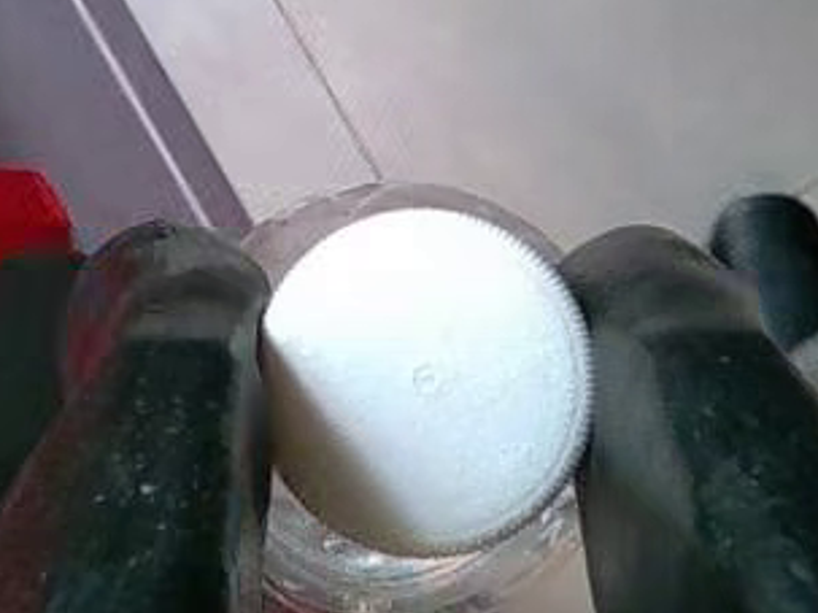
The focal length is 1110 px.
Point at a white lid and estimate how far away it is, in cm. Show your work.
Pixel: (425, 349)
Edges: (425, 209), (425, 554)
Size in pixels = 554 - 209 = 345 px
True size ≈ 2.7 cm
Distance = focal length * true size / size in pixels = 1110 * 2.7 / 345 = 8.7 cm
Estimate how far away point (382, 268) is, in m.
0.087
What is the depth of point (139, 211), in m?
0.744
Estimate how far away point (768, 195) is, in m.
0.624
